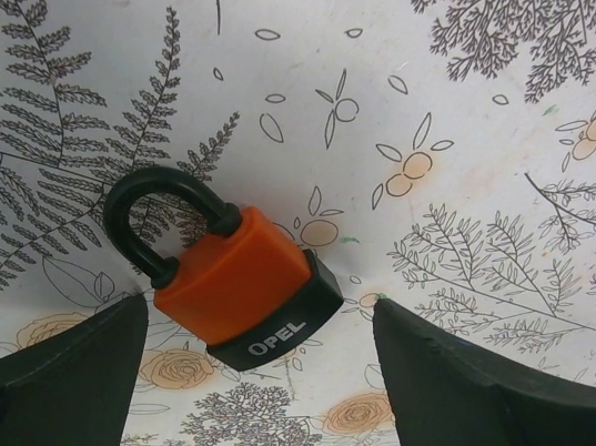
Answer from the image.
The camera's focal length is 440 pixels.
Range to the orange padlock? I need it in meters. Roughly is fine. 0.12 m.
How long is it, the orange padlock? I need it in meters. Roughly is fine. 0.07 m.
What gripper opening do I need for the orange padlock? I need it in meters. Roughly is fine. 0.04 m.
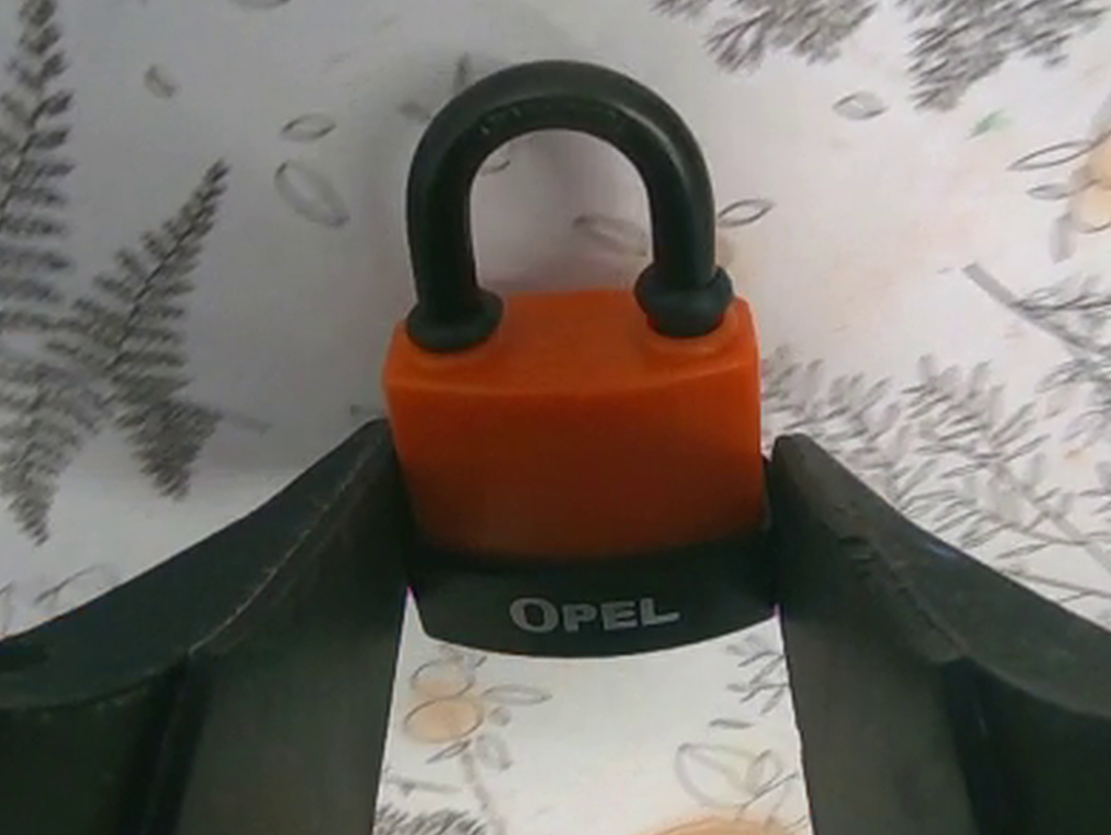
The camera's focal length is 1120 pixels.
Range to the orange padlock? I need it in meters. Roughly is fine. 0.12 m.
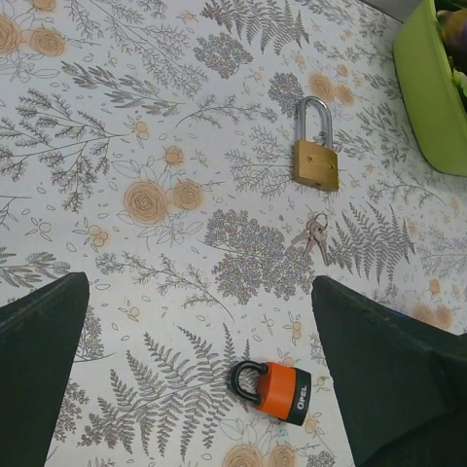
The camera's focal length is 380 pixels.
Range to the orange padlock at x=282, y=394? I need it in meters. Roughly is fine. 0.32 m.
